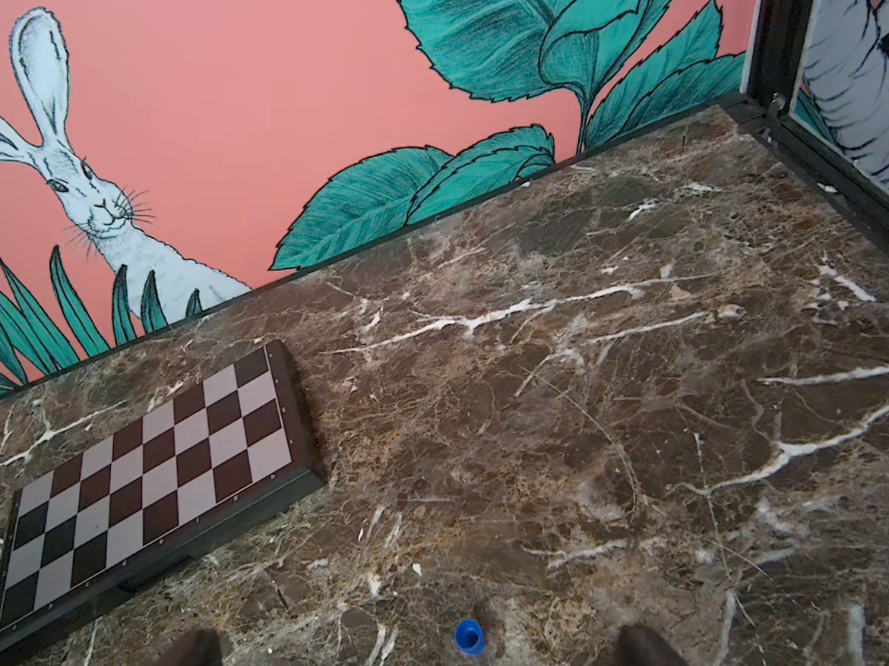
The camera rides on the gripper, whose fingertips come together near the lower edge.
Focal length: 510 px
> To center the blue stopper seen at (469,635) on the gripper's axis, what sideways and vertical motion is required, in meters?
The gripper should go 0.034 m right and 0.180 m down.
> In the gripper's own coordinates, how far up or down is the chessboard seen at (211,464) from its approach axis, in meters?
The up/down offset of the chessboard seen at (211,464) from the tool axis, in gripper coordinates, is 0.167 m down.
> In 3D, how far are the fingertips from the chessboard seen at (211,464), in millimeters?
352 mm.
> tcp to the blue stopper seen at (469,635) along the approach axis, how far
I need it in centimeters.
About 13.5 cm along the axis.
